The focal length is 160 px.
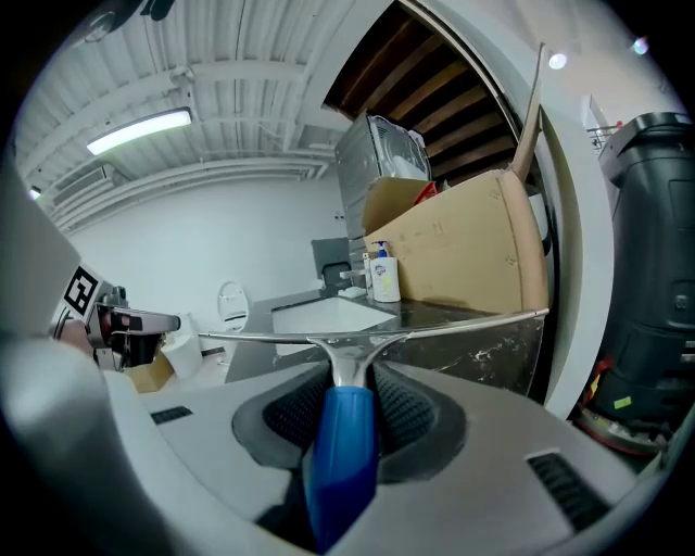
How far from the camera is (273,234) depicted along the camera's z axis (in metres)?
2.391

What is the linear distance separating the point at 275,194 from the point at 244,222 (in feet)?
2.198

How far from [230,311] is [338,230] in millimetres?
2192

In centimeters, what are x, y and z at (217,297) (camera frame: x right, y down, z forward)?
(-187.7, 25.4, 196.4)

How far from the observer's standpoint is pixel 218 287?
79.10 inches

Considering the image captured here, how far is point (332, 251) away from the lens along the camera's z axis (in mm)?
2708

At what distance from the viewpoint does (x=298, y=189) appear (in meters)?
2.575

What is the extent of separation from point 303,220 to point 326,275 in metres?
0.999

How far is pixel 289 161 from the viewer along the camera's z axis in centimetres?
205.9

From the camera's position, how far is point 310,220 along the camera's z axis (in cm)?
267.6

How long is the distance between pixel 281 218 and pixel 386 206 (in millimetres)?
2290

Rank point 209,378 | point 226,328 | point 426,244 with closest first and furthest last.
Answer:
1. point 426,244
2. point 209,378
3. point 226,328

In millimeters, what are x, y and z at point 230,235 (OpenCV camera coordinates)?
(-1772, -658, 2094)

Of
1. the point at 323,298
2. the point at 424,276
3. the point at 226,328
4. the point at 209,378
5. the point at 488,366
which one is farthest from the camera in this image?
the point at 226,328

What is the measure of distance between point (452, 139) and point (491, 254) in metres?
1.974

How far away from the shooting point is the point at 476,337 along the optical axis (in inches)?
9.11

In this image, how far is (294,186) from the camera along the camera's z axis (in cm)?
254.6

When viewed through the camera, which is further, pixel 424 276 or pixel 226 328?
pixel 226 328

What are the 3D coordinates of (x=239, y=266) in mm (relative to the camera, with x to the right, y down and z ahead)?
(-1623, -186, 2152)

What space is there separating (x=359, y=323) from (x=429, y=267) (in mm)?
238

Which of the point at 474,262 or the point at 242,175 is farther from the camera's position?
the point at 242,175

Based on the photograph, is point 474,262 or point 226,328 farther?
point 226,328

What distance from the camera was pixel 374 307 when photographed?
52.0 cm
